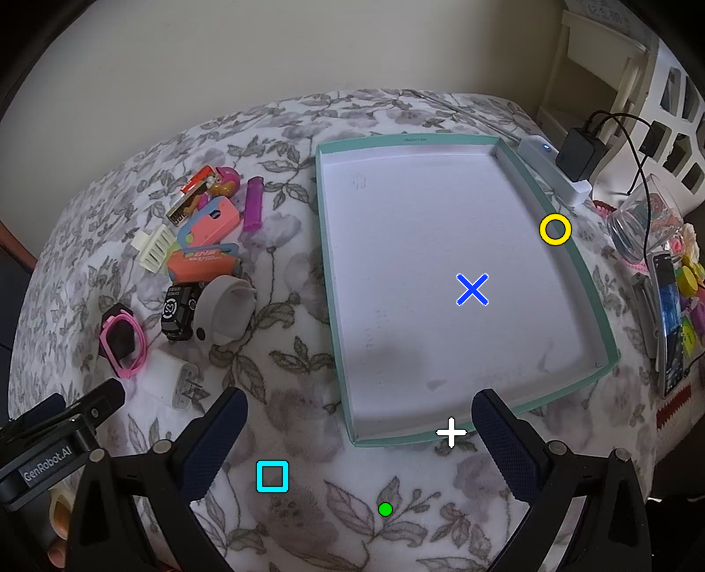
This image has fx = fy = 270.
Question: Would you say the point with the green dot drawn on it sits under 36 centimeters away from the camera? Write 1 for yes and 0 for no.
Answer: 1

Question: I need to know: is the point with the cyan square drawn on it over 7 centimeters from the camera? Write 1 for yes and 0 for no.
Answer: 1

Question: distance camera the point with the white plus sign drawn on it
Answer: 14.8 centimeters

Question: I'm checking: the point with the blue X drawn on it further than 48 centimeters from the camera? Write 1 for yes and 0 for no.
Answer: 0

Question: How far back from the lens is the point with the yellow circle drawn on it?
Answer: 21.1 centimeters

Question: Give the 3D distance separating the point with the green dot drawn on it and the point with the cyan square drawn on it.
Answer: 8.5 centimeters

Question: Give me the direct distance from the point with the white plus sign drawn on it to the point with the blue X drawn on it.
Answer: 11.6 centimeters

